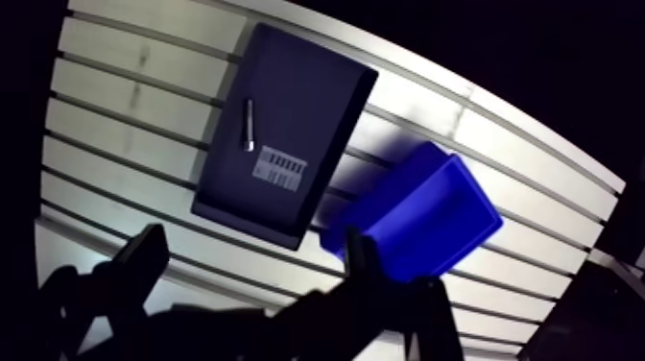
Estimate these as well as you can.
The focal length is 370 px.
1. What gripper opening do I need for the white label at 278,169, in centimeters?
3.5
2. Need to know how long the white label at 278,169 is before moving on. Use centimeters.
4.9
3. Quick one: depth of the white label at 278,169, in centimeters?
39.0
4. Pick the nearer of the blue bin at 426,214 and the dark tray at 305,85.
dark tray
